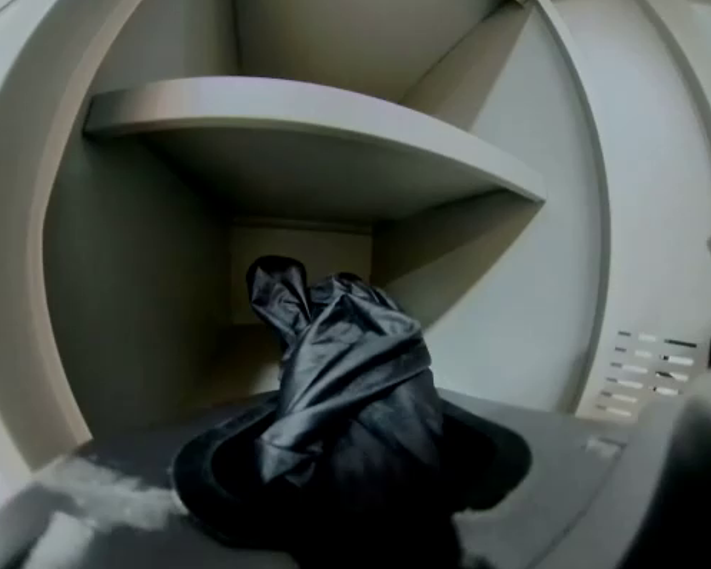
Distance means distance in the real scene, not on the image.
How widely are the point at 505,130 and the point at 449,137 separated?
0.138 meters

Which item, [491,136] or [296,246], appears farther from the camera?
[296,246]

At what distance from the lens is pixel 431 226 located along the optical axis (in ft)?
0.915

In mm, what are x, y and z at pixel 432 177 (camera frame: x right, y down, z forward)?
(60, -82, 151)

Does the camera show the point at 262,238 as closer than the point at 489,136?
No

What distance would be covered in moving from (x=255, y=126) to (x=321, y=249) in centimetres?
33.7

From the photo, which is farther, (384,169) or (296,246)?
(296,246)

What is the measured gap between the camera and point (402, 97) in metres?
0.317

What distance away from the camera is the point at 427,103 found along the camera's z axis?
0.877 feet

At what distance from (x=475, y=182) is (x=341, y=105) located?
126 millimetres

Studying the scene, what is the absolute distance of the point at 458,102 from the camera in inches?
8.31

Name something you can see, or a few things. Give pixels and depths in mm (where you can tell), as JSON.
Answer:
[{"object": "umbrella", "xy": [348, 395]}, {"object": "locker", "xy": [311, 123], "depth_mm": 77}]

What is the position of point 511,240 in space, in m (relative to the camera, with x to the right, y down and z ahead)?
(0.143, -0.039, 0.172)

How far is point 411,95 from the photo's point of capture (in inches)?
11.83

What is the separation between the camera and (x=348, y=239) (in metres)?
0.427

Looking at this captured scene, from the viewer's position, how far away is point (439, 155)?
10.0cm

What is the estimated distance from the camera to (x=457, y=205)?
23.3 cm

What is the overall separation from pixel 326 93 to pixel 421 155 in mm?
57
